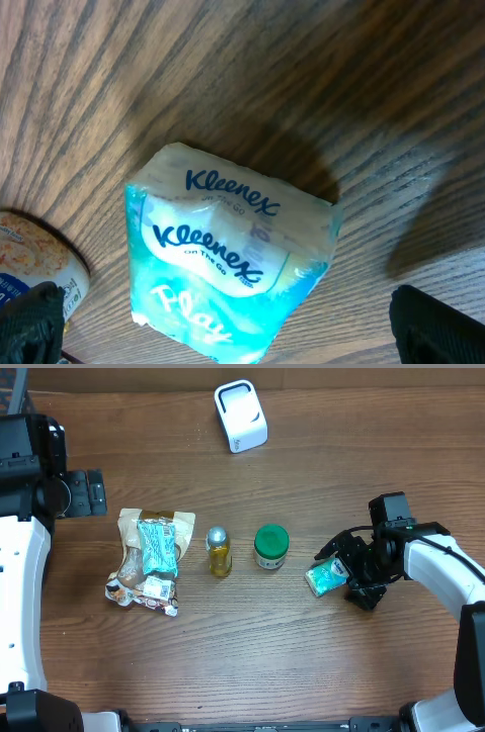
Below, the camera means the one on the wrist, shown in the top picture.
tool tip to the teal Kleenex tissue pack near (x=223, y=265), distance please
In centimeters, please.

roughly 2 cm

